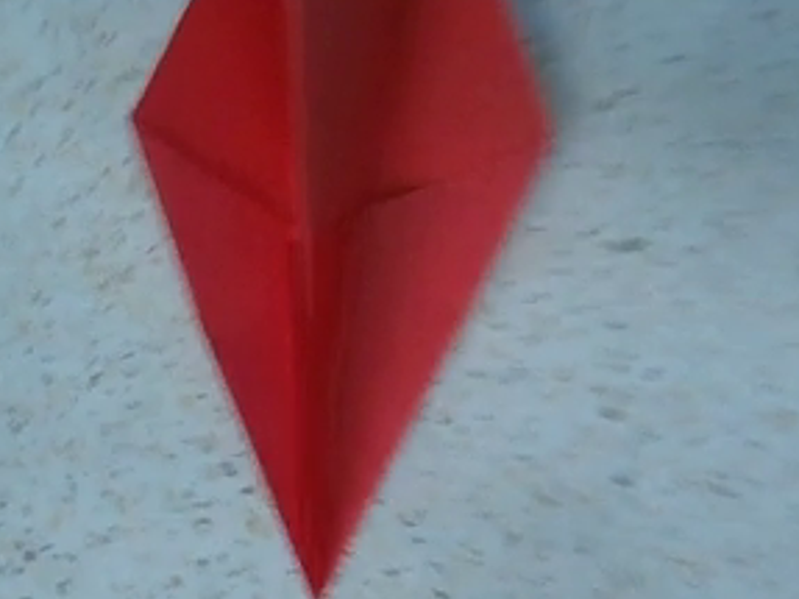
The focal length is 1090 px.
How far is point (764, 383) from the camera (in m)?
0.278
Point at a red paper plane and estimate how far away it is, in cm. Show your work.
Pixel: (341, 123)
Edges: (138, 103), (487, 262)
Apparent span = sqrt((487 - 138)^2 + (262 - 103)^2) = 384 px
True span: about 10.0 cm
Depth = focal length * true span / apparent span = 1090 * 10.0 / 384 = 28.4 cm
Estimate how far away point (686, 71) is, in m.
0.288
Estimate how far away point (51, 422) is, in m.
0.293
